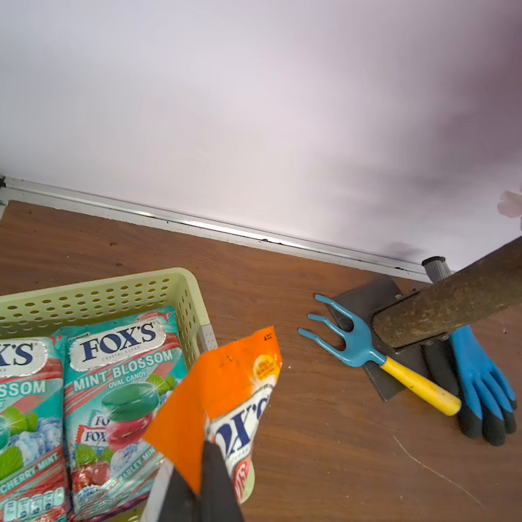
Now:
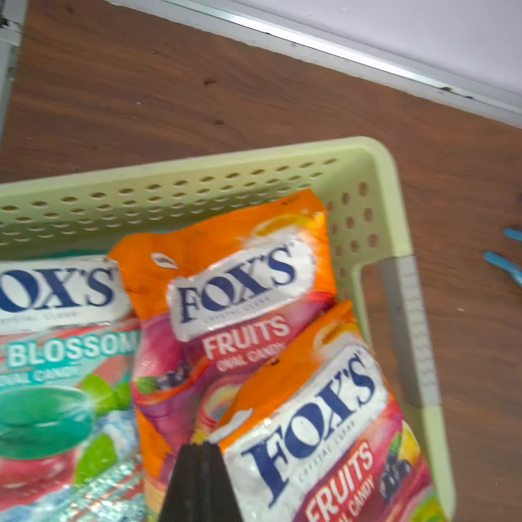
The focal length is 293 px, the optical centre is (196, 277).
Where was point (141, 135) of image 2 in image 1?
[69, 274]
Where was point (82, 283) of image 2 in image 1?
[12, 352]
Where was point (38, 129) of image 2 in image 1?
[0, 274]
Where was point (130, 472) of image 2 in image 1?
[31, 475]
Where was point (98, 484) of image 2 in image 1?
[6, 482]
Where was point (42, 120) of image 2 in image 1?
[3, 269]
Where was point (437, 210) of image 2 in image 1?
[262, 306]
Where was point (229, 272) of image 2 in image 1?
[103, 339]
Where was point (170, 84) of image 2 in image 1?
[89, 245]
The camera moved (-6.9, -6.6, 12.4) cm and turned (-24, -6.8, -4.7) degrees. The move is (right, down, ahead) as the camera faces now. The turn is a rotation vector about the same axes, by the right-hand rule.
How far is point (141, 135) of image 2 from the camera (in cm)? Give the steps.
Same point in image 1: (69, 274)
Lens distortion: small, but non-square pixels can throw off triangulation
Depth ≈ 23.8 cm
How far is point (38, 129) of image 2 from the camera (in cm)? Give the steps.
Same point in image 1: (0, 274)
Lens distortion: small, but non-square pixels can throw off triangulation
Depth ≈ 22.8 cm
